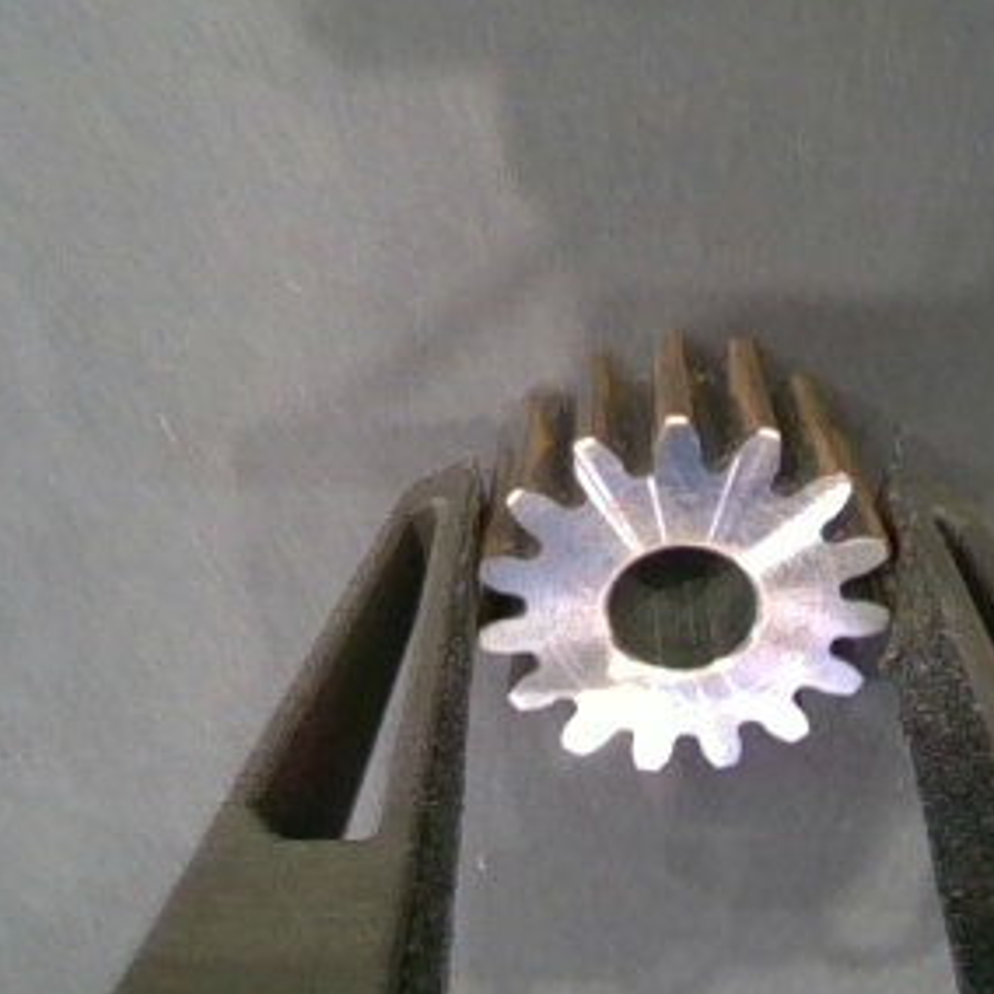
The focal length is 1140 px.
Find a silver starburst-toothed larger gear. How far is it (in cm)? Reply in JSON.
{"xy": [677, 586], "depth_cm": 12.6}
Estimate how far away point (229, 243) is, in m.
0.122
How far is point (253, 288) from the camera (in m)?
0.125
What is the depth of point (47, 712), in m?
0.156
